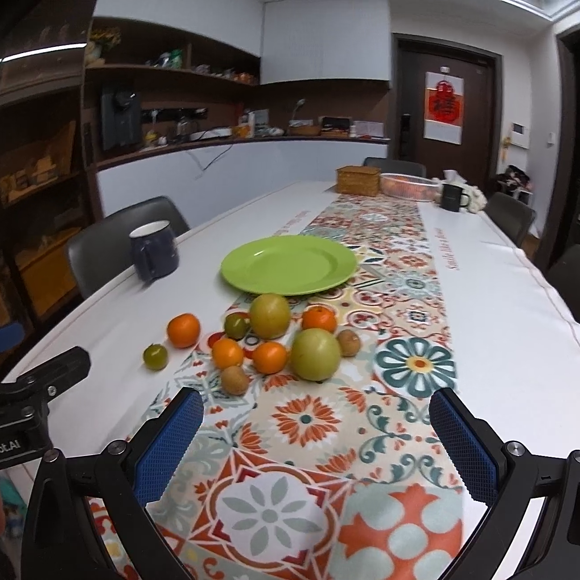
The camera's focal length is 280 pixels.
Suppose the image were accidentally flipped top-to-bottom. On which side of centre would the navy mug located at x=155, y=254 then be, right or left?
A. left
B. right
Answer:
A.
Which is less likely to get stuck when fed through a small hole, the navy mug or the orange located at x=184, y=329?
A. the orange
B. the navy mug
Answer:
A.
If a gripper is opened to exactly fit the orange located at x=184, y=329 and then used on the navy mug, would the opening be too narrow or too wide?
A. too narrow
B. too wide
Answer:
A.
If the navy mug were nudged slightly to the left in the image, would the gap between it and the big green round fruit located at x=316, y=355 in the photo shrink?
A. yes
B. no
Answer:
B.
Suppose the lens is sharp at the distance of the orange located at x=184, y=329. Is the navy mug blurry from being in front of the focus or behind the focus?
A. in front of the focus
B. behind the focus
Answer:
B.
